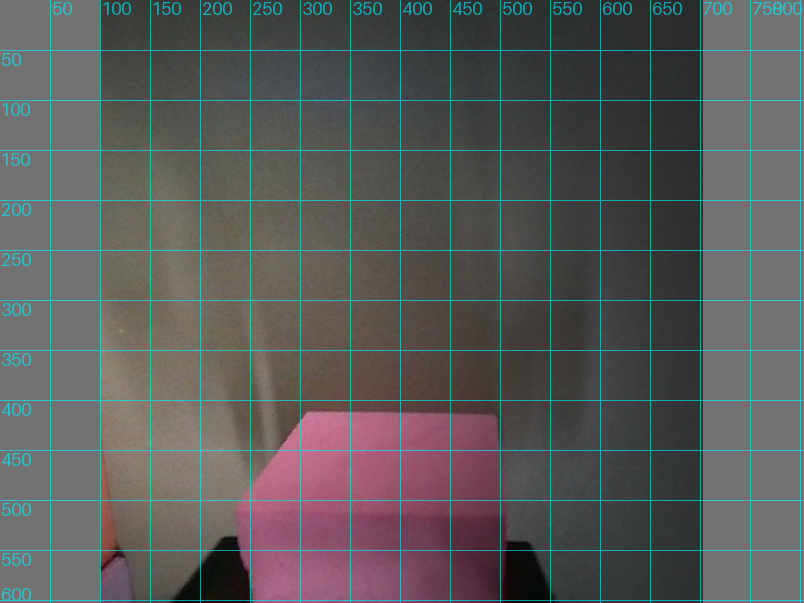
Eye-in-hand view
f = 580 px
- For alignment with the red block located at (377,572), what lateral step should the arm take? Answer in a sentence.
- That's 0.003m to the right.
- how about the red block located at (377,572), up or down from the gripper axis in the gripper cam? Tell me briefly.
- Should be up.
